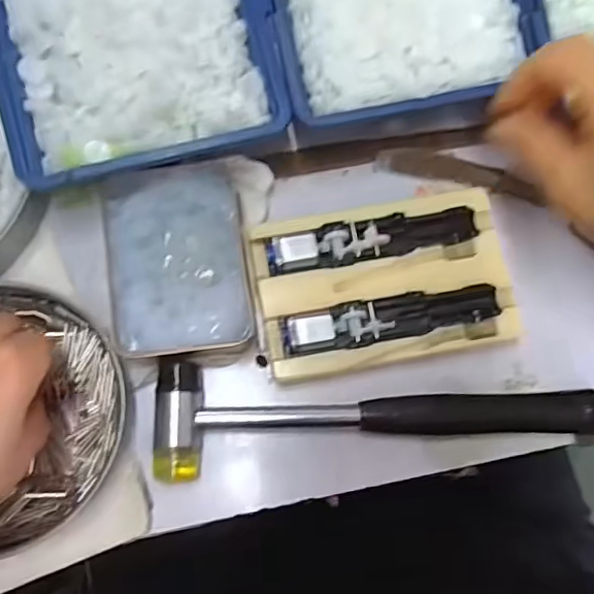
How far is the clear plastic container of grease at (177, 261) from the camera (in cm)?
33.1
